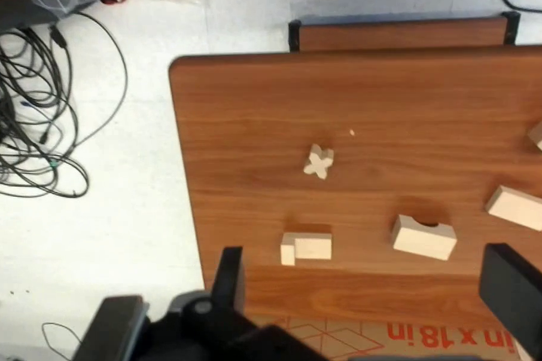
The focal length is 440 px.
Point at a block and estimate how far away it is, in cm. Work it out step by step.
Location: (512, 206)
Edge pixels: (516, 223), (526, 193)
Apparent size = √((526 - 516)² + (223 - 193)²) = 32 px
Real size ≈ 3.4 cm
Depth = focal length · real size / apparent size = 440 · 3.4 / 32 = 46.8 cm
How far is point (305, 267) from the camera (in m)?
0.57
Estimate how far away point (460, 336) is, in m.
0.58
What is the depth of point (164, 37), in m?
0.49
